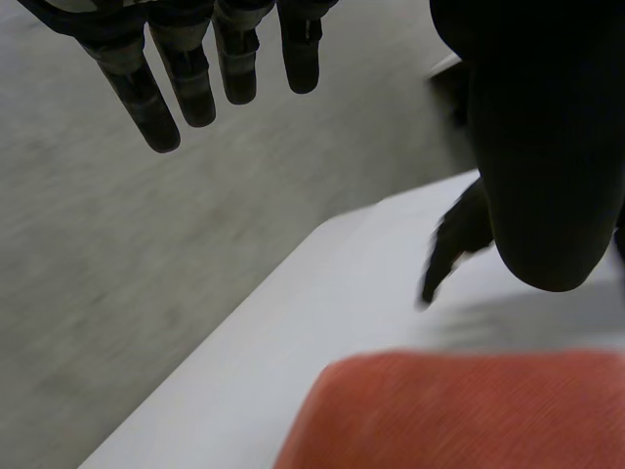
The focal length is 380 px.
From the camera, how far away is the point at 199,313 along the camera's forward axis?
68.6 cm

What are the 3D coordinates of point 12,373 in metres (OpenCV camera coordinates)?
(-0.388, 0.175, 0.490)

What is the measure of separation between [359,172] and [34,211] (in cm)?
79.8

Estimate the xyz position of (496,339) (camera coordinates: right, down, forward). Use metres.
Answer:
(0.153, 0.085, 0.319)

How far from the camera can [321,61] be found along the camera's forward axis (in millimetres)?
1091

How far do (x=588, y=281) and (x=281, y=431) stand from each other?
11.83 inches

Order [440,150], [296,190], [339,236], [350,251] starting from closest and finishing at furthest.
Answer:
[350,251]
[339,236]
[296,190]
[440,150]

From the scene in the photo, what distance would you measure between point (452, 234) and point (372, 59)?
117.9 centimetres

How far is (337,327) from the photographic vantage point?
0.467 m

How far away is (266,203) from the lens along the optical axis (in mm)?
846

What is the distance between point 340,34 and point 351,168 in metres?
0.444

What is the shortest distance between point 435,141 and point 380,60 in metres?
0.392

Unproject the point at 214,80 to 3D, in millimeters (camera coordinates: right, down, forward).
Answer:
(-209, -332, 805)

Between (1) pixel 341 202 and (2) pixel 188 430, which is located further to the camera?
(1) pixel 341 202

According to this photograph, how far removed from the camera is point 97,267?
58.2 centimetres

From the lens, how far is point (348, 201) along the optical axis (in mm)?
1052

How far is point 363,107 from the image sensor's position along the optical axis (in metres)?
1.199

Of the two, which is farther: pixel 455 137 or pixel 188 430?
pixel 455 137

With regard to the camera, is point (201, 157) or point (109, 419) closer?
point (109, 419)

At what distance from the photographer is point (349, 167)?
1.086 m

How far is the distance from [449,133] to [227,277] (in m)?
1.292

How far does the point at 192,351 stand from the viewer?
663 mm

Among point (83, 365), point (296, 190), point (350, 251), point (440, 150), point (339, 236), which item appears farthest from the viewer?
point (440, 150)
